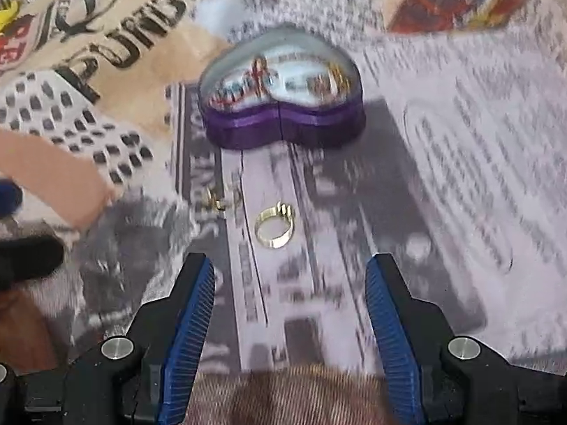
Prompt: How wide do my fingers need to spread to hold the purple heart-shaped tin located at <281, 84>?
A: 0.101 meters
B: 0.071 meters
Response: A

